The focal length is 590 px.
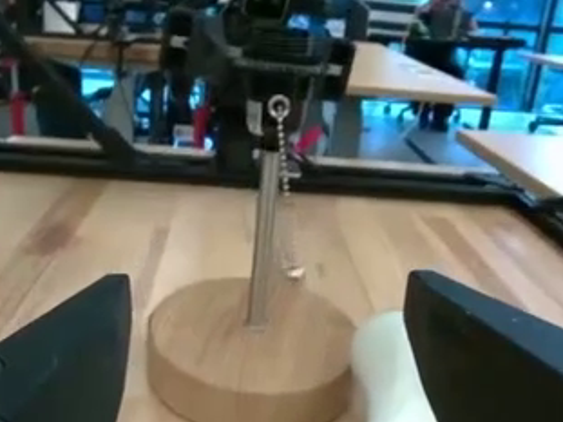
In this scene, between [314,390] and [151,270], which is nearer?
[314,390]

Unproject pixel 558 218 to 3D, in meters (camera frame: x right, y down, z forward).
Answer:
(0.332, 0.008, 0.738)

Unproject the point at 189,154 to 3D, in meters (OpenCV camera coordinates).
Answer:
(-0.134, -0.081, 0.841)

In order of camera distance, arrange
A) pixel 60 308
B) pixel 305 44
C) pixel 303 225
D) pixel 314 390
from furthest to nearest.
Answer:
pixel 303 225, pixel 305 44, pixel 314 390, pixel 60 308

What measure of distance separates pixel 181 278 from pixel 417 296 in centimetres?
42.8

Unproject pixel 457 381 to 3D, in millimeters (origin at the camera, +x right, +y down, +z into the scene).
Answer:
(26, 26, 91)

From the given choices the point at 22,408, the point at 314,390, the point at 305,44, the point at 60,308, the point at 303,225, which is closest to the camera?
the point at 22,408

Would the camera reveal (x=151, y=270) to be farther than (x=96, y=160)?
No

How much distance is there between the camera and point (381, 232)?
66.9cm

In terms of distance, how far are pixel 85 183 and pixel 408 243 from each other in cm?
39.8

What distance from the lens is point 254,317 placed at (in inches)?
15.10

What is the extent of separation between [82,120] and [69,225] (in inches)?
7.31

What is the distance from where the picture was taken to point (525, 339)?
0.078m

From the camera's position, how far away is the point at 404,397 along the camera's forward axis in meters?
0.305

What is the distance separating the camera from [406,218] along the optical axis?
0.724 metres

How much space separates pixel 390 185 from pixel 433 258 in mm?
199

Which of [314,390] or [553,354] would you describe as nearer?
[553,354]

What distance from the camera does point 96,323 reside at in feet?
0.271

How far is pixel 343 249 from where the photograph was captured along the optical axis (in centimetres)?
61.3

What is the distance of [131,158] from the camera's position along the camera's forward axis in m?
0.766

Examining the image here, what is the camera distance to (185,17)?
0.543 meters

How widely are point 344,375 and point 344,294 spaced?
165mm
